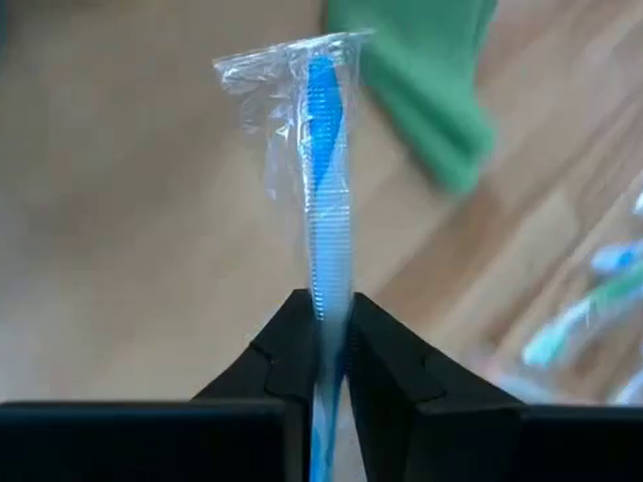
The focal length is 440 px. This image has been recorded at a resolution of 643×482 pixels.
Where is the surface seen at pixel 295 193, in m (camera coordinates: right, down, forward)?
(-0.014, -0.025, 0.225)

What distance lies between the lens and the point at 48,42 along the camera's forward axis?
17.9 centimetres

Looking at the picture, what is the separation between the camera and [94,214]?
185 millimetres

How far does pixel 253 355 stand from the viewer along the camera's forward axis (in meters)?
0.07

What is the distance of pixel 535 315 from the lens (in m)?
0.29

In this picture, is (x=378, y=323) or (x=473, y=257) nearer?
(x=378, y=323)

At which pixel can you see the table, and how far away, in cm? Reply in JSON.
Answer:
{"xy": [58, 241], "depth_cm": 17.8}

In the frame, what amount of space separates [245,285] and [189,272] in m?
0.03

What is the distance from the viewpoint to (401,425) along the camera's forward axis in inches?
2.45

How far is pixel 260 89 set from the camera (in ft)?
0.72

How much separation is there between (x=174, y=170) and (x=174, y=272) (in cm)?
4.8

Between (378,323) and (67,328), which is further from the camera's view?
(67,328)

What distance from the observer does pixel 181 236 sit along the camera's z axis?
0.661 feet

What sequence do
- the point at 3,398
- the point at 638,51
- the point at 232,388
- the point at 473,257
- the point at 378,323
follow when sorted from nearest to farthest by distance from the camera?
the point at 232,388 < the point at 378,323 < the point at 3,398 < the point at 473,257 < the point at 638,51

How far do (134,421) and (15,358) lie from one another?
18.0 cm

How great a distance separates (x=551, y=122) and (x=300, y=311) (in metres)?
0.28

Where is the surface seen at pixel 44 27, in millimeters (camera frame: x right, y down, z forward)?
(-120, -93, 179)

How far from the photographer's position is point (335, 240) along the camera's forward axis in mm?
94
